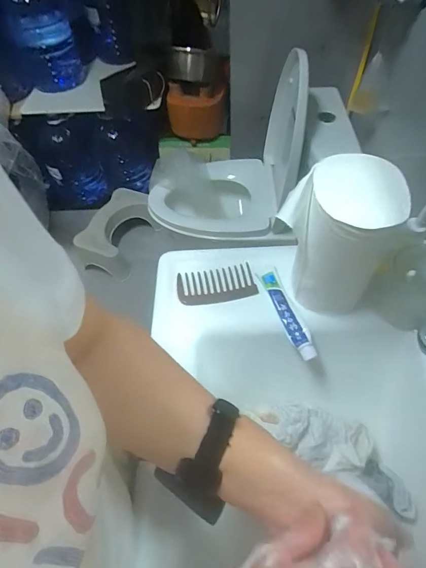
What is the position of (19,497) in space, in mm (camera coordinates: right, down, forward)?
(-72, 80, 135)

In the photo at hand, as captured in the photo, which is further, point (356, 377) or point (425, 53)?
point (425, 53)

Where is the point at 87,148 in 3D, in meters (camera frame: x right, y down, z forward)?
(-0.613, -0.662, 1.764)

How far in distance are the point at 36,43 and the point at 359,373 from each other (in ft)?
6.284

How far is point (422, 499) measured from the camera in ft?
1.555

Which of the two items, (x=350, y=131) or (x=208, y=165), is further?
(x=208, y=165)

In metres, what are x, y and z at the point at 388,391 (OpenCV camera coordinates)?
(0.252, 0.154, 0.517)

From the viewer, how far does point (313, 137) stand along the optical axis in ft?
3.659

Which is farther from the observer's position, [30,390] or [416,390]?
[416,390]

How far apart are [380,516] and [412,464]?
250 millimetres

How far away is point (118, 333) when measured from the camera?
0.292 m

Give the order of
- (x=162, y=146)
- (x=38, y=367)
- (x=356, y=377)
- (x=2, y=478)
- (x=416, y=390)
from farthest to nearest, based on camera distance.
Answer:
(x=162, y=146) → (x=356, y=377) → (x=416, y=390) → (x=38, y=367) → (x=2, y=478)

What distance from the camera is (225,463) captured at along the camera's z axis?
28.4cm

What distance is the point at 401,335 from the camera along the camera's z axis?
50.1 cm

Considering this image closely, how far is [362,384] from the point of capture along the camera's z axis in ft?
1.755

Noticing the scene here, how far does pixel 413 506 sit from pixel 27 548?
1.717 ft

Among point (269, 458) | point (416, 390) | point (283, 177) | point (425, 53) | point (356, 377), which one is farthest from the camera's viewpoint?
point (283, 177)

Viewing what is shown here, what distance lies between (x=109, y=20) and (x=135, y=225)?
0.978 metres

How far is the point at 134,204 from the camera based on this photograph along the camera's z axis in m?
1.768

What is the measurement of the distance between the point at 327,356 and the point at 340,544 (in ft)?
1.063

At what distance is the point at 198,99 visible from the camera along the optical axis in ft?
5.252

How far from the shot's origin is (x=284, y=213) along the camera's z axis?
418 mm

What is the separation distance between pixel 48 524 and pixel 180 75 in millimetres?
1858
